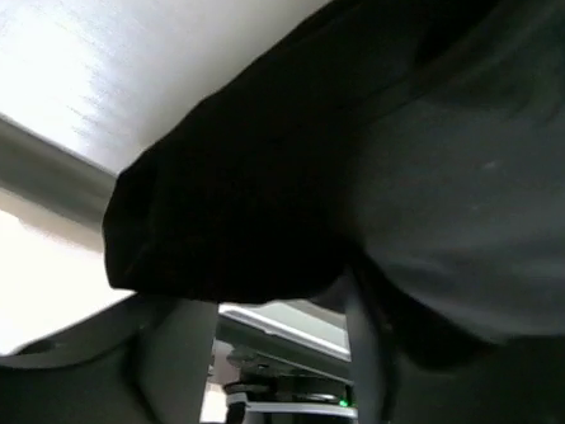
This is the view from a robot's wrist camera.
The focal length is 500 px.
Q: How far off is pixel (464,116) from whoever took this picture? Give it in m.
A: about 0.094 metres
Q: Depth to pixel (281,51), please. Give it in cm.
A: about 8.4 centimetres
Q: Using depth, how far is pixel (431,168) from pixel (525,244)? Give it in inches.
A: about 1.9 inches
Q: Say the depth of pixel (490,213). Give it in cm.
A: about 12.3 centimetres
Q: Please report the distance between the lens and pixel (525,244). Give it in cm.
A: about 13.5 centimetres
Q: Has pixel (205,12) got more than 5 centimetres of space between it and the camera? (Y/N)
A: Y
